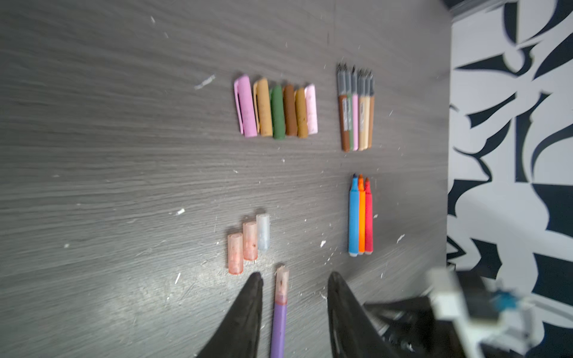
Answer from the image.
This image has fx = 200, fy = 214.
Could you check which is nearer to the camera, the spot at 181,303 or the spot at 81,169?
The spot at 81,169
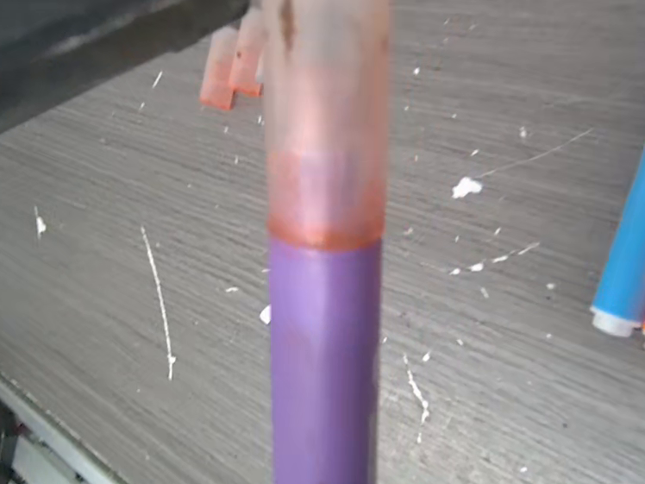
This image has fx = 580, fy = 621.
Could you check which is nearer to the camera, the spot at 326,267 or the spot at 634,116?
The spot at 326,267
